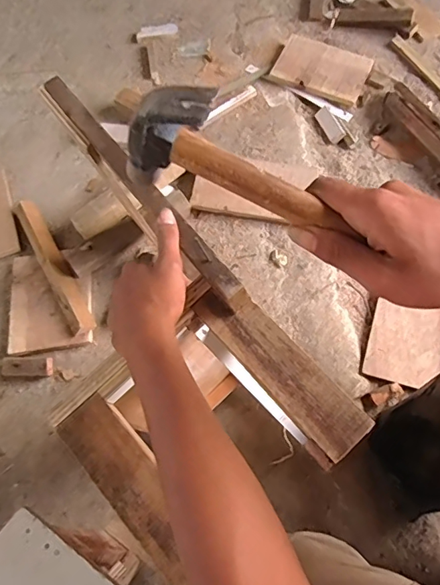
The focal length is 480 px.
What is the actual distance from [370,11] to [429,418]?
3.127 feet

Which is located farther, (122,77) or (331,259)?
(122,77)

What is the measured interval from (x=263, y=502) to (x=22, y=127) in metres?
1.06

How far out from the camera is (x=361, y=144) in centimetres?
101.4

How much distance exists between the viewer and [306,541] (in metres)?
0.41

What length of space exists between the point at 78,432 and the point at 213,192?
593mm

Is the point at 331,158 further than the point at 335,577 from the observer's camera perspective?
Yes

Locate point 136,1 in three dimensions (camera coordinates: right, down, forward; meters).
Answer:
(-0.208, -0.733, 1.256)

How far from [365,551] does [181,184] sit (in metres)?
0.71

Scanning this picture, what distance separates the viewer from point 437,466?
654 mm

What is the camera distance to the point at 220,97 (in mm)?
1077

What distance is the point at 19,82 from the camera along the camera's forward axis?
3.862ft

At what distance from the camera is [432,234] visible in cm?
27.6

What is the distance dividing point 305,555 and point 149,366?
0.663 feet

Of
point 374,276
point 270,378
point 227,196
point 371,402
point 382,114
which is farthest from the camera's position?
point 382,114

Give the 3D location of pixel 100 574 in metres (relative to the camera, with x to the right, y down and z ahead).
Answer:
(-0.114, 0.271, 0.457)

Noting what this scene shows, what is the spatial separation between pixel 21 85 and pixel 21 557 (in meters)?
1.06

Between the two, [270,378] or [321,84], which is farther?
[321,84]

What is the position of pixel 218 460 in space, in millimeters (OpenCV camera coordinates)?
(0, 120, 340)

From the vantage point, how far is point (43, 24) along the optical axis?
1256mm

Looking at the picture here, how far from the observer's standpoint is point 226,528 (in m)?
0.30

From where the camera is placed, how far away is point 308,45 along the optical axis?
1.10 m

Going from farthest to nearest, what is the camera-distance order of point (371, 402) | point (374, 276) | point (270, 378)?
point (371, 402) → point (270, 378) → point (374, 276)
